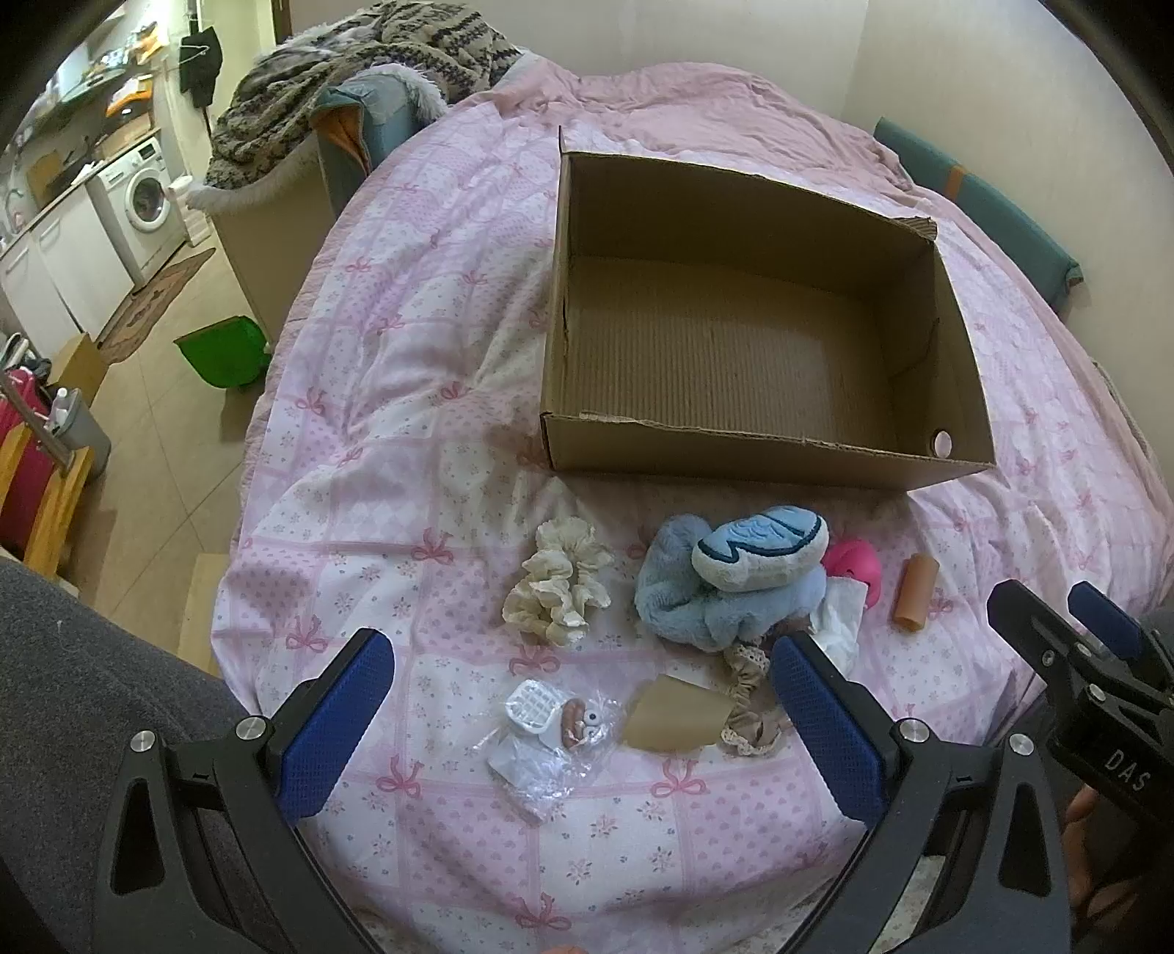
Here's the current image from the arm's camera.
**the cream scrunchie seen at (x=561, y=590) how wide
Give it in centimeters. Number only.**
4.7

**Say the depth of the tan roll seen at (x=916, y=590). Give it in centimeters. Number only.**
22.5

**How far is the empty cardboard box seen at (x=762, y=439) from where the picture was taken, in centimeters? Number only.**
19.3

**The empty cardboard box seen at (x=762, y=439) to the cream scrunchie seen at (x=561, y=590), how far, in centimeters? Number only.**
11.6

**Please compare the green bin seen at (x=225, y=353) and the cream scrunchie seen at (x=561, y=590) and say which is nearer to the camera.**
cream scrunchie

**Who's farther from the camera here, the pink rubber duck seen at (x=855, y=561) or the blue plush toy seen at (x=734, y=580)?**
pink rubber duck

